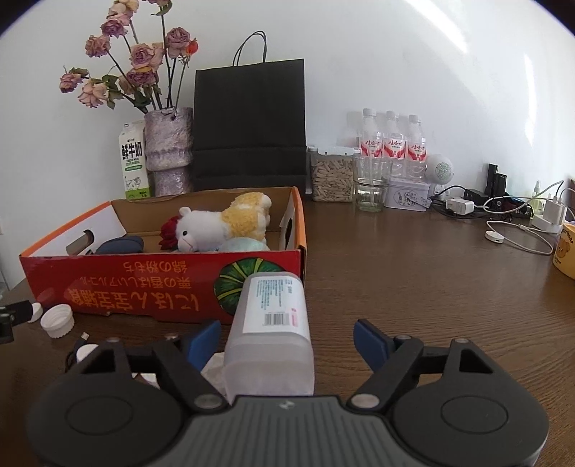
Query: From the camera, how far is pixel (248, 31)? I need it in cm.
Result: It's about 50.0 cm away.
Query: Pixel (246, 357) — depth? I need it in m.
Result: About 0.110 m.
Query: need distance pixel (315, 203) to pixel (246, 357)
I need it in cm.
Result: The distance is about 52.0 cm.
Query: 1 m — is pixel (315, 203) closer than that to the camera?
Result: Yes.
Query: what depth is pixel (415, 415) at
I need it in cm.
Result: Somewhere near 4.7 cm.
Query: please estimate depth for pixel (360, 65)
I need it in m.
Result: Close to 0.535 m.
